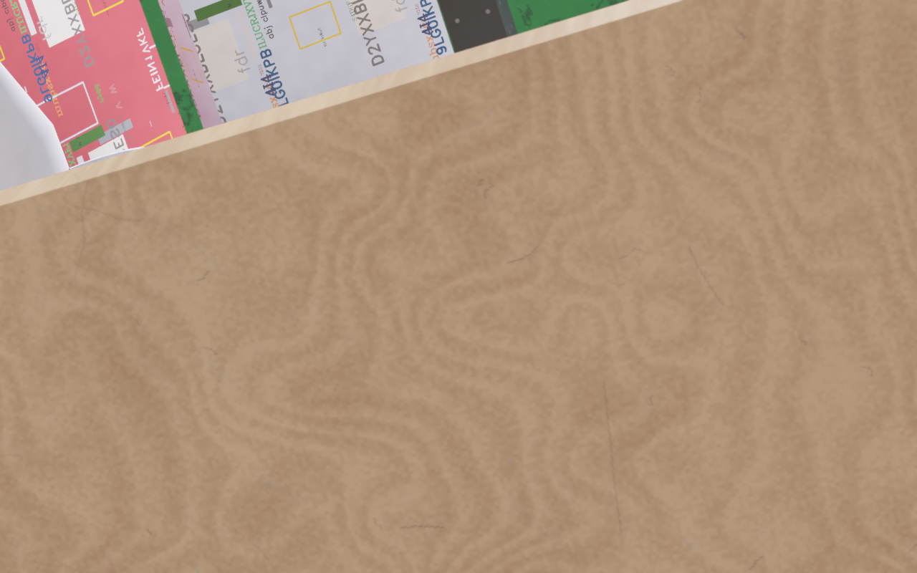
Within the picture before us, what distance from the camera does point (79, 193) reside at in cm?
69.2

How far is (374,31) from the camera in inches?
67.69

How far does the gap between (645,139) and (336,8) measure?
1047 mm

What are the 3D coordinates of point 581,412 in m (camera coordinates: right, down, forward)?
(0.030, 0.031, 0.698)

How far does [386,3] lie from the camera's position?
1.72m

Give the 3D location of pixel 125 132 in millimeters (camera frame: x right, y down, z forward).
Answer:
(-216, -100, 1832)

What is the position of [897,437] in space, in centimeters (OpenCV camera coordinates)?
(10.8, 3.7, 69.4)

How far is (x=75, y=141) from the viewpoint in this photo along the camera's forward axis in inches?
70.78

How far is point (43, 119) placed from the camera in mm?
1404

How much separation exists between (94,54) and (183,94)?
3.19 meters

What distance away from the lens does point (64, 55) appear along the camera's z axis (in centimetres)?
179.6

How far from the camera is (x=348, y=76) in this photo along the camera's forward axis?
1.72 meters

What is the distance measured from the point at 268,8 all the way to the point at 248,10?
12mm

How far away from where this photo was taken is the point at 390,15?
1721 millimetres

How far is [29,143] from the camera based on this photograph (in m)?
1.39

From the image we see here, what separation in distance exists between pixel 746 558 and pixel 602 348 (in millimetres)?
65

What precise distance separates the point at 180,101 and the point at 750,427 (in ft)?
14.24

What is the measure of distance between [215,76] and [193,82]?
3.8 centimetres

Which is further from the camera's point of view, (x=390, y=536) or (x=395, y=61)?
(x=395, y=61)

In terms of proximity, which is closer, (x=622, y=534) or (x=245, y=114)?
(x=622, y=534)

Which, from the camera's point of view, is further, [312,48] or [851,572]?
[312,48]
